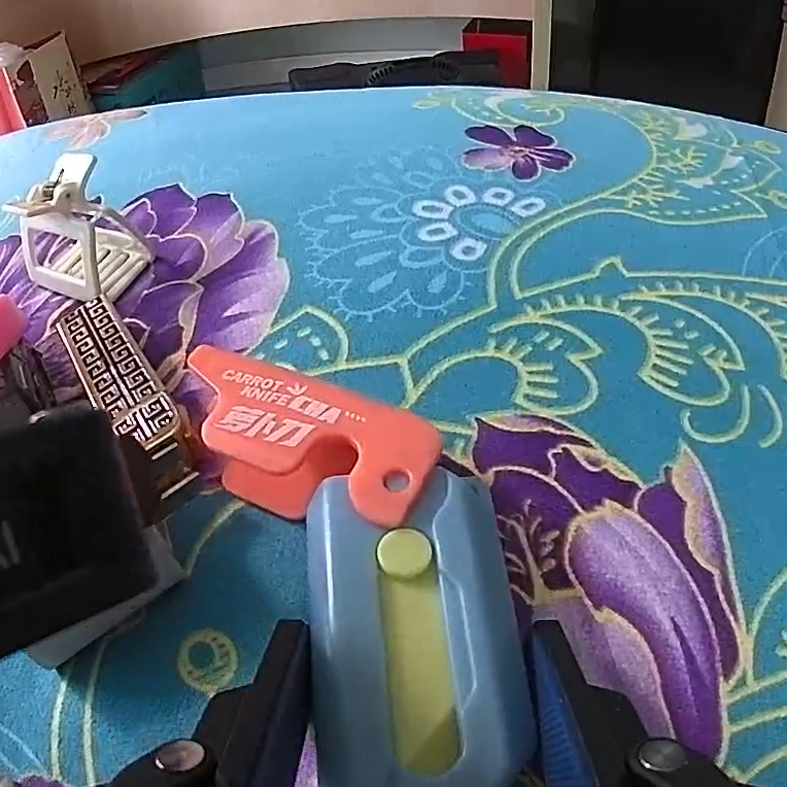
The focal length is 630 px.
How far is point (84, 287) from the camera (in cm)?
19.9
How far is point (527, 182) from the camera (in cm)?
21.4
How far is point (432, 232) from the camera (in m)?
0.202
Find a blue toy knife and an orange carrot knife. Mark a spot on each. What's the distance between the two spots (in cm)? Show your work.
Blue toy knife: at (416, 645), depth ≈ 10.9 cm
Orange carrot knife: at (303, 429), depth ≈ 13.2 cm
Gap in the image plane ≈ 4.6 cm
Depth gap = 13.2 − 10.9 = 2.3 cm
Total distance = √(gap in the image plane² + depth gap²) = √(4.6² + 2.3²) = 5.1 cm
